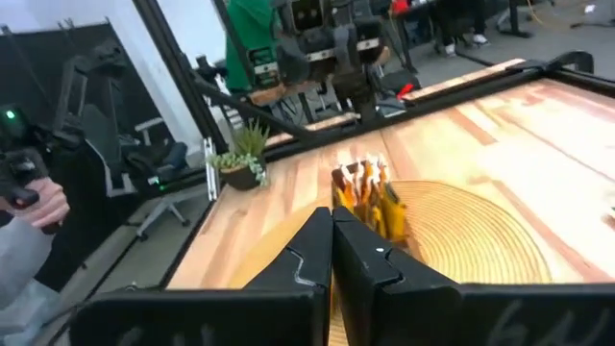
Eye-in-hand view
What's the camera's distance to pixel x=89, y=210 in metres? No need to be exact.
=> 2.6
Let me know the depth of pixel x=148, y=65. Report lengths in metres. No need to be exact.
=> 3.4
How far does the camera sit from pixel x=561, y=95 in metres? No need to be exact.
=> 0.5
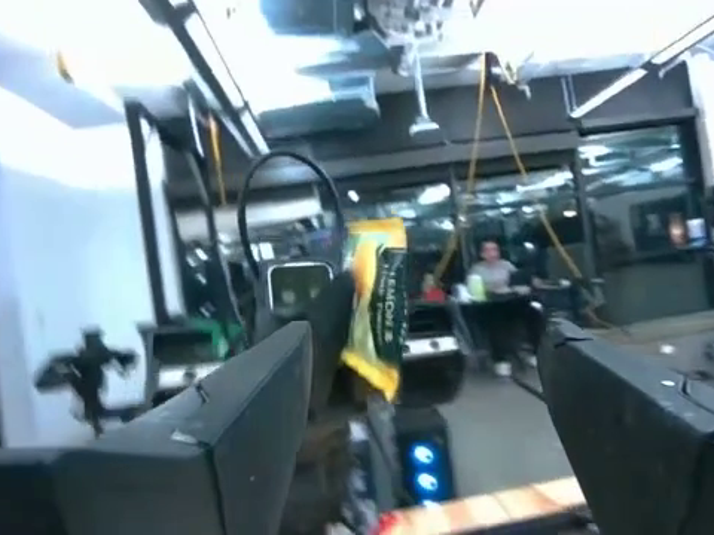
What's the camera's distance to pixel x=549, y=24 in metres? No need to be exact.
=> 3.9
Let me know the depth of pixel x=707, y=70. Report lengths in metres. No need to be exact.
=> 4.8
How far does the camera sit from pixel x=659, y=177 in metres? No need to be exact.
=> 4.8
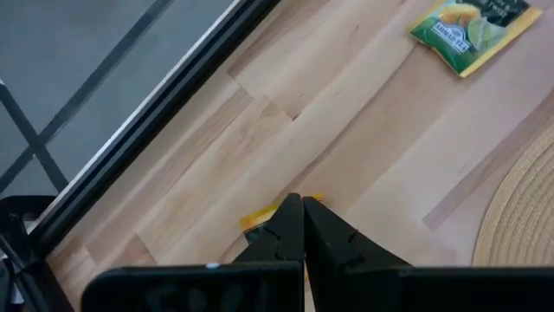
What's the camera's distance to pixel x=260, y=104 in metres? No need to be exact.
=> 0.3
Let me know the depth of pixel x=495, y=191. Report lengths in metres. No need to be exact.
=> 0.2
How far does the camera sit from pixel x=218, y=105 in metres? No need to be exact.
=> 0.3
